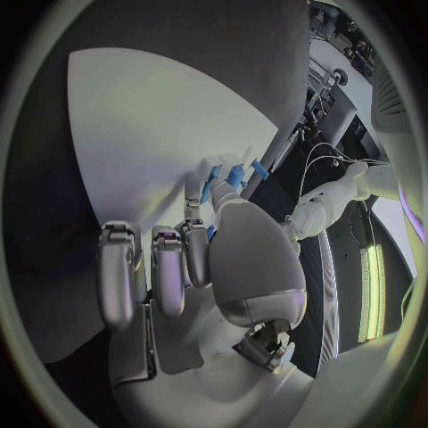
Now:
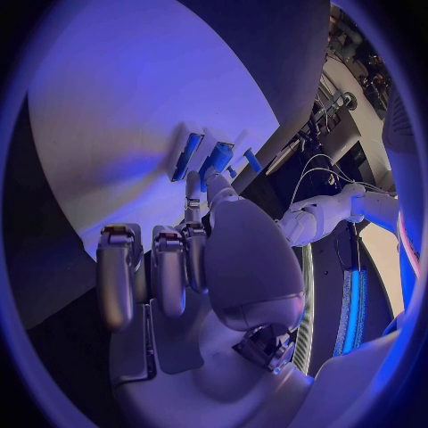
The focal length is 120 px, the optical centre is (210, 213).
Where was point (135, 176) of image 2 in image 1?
[169, 208]
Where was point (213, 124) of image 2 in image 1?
[225, 151]
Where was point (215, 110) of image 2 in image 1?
[226, 140]
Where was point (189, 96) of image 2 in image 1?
[208, 137]
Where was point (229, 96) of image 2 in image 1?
[236, 126]
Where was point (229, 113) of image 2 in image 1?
[237, 138]
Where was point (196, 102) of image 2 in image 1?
[213, 139]
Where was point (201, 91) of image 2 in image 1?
[216, 130]
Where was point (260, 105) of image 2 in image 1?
[260, 121]
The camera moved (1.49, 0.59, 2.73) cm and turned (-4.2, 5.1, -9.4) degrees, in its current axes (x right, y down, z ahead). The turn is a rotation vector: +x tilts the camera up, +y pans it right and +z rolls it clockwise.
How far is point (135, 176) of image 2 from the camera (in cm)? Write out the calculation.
In image 1: (169, 208)
Lens distortion: too large to triangulate
Depth by eye ≈ 10.2 cm
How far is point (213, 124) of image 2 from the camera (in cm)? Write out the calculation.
In image 1: (225, 151)
Lens distortion: too large to triangulate
Depth by eye ≈ 11.8 cm
